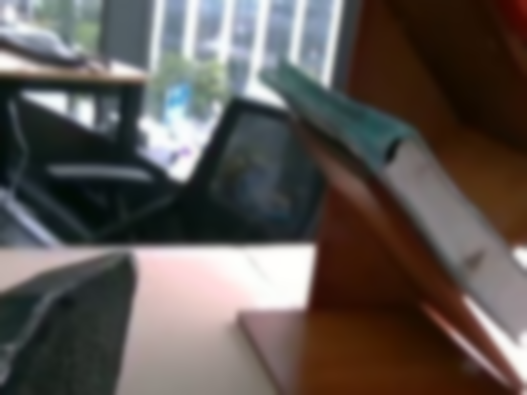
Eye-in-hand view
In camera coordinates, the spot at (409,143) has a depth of 31 cm.
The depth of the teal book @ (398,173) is 33 cm.
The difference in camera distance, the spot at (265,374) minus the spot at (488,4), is 17 cm.
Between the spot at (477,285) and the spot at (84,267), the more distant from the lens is the spot at (477,285).
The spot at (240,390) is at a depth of 50 cm.
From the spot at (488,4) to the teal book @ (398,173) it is 11 cm.
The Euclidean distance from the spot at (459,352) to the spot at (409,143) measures 31 cm.
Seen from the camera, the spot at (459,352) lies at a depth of 57 cm.
